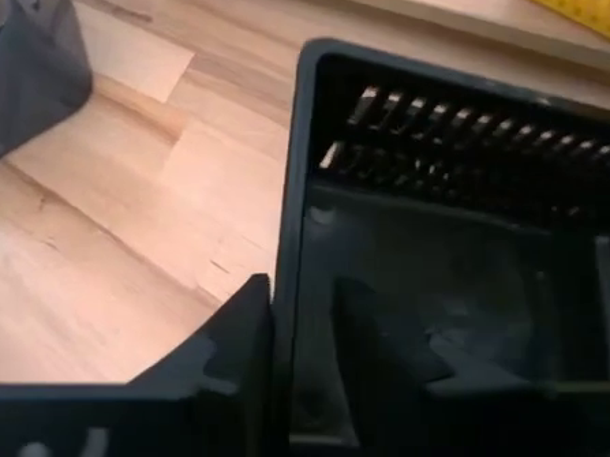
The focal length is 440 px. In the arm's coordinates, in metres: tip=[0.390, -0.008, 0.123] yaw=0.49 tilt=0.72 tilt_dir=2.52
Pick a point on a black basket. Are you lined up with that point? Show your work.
Black basket: at (493, 198)
Where the gripper would land, going straight down: (307, 289)
Error right in the image ≈ 0.053 m
Error up in the image ≈ 0.041 m
Image right, in the arm's axes = (cos(yaw), sin(yaw)) = (cos(0.49), sin(0.49)) = (0.882, 0.471)
Image up, in the arm's axes = (-sin(yaw), cos(yaw)) = (-0.471, 0.882)
Move = error right · image right + error up · image up = 0.053 · (0.882, 0.471) + 0.041 · (-0.471, 0.882) = (0.027, 0.061) m
New position = tip + move = (0.390, -0.008) + (0.027, 0.061) = (0.417, 0.053) m
Distance to move = √(0.027² + 0.061²) = 0.067 m
Lined up (within 0.02 m)? 0.067 ≥ 0.02, so no
